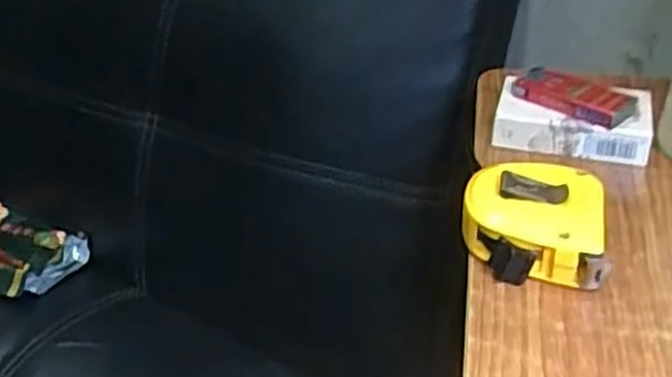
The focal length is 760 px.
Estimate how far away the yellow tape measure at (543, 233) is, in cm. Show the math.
Endpoints: (461, 226), (605, 226)
Actual span: about 7.2 cm
Span in the image = 605 - 461 = 144 px
Depth = focal length * actual span / span in the image = 760 * 7.2 / 144 = 38.0 cm
